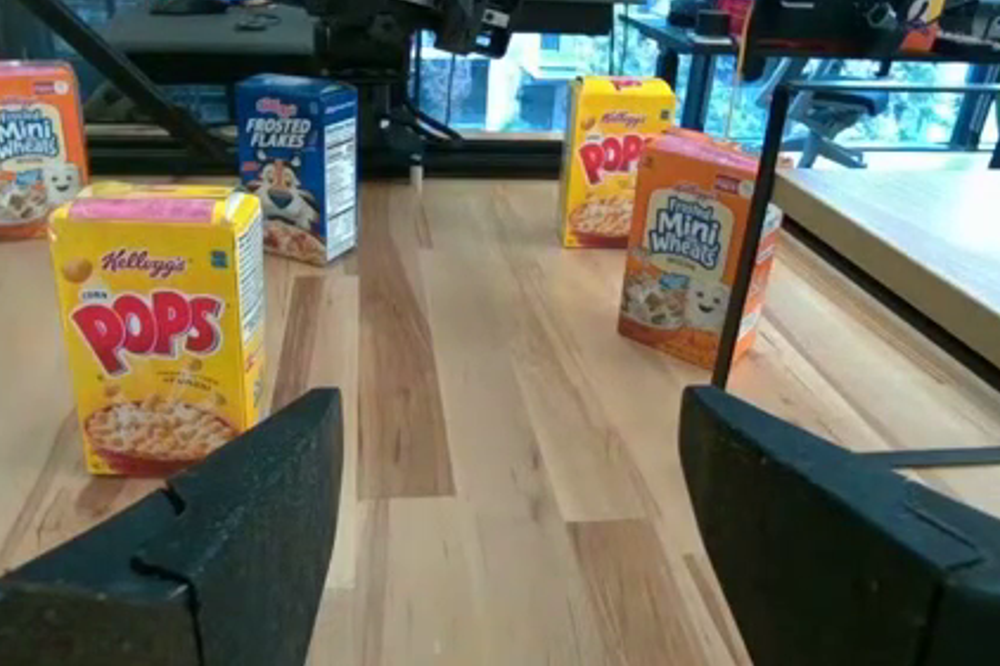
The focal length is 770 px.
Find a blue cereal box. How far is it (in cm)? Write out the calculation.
Location: (295, 110)
Edge pixels: (297, 77), (297, 259)
Size in pixels = 259 - 77 = 182 px
True size ≈ 12.8 cm
Distance = focal length · true size / size in pixels = 770 · 12.8 / 182 = 54.2 cm
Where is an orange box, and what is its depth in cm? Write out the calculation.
Location: (20, 95)
Edge pixels: (13, 61), (37, 235)
Size in pixels = √((37 - 13)² + (235 - 61)²) = 176 px
True size ≈ 12.6 cm
Distance = focal length · true size / size in pixels = 770 · 12.6 / 176 = 55.1 cm
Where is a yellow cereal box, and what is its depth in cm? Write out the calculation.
Location: (619, 105)
Edge pixels: (602, 245), (625, 78)
Size in pixels = √((625 - 602)² + (245 - 78)²) = 169 px
True size ≈ 12.8 cm
Distance = focal length · true size / size in pixels = 770 · 12.8 / 169 = 58.3 cm
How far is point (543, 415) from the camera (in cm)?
39.9
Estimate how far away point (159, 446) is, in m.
0.33
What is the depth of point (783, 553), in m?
0.08
